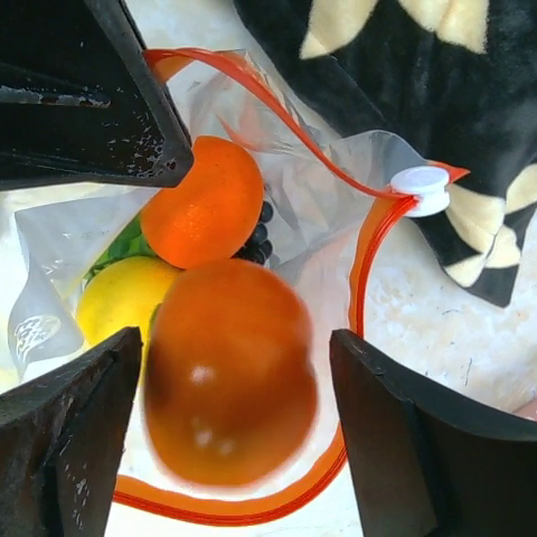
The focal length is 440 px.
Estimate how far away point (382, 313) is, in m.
0.377
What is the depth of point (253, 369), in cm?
13.5
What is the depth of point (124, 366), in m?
0.128
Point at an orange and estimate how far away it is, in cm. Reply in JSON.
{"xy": [231, 392], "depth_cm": 13.2}
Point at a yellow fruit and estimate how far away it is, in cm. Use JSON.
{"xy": [121, 297], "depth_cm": 24.6}
